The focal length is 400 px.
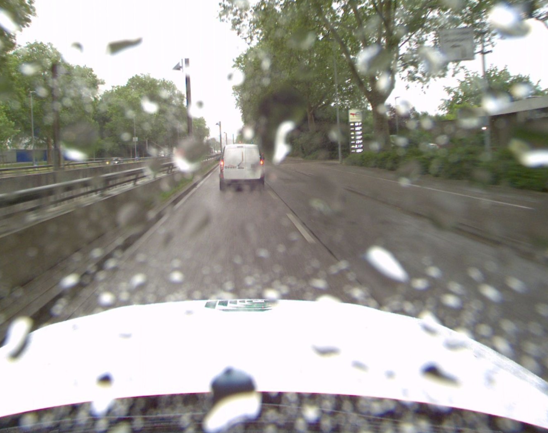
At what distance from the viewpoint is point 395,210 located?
10542 millimetres

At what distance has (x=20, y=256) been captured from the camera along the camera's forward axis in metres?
4.11

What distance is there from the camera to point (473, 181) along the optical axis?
48.9ft

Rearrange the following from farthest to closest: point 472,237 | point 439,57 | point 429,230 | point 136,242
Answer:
point 439,57 → point 429,230 → point 472,237 → point 136,242

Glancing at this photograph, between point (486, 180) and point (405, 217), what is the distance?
6282 mm

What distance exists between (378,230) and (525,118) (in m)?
29.5

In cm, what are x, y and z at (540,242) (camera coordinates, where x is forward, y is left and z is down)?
(644, -382, 31)

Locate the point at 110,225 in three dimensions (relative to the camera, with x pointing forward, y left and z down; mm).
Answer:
(7075, 2964, 147)

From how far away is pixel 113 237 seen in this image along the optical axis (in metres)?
6.44

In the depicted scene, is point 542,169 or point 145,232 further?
point 542,169

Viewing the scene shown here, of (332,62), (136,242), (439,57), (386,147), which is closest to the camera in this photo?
(136,242)

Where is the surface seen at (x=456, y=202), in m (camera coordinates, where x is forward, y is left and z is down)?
(10.49, -4.42, -0.42)

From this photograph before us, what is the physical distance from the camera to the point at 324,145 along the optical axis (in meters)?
43.8

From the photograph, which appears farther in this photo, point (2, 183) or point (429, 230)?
point (2, 183)

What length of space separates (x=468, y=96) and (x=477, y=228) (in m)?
52.7

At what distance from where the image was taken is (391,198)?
11714 millimetres

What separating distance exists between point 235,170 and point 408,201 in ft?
20.3

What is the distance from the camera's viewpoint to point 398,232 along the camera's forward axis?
7750mm

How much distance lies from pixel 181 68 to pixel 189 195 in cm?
1117

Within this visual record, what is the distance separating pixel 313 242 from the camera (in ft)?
22.4

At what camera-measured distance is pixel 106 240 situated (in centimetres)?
634

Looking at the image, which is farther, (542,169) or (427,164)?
(427,164)

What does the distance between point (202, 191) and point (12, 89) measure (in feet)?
89.9
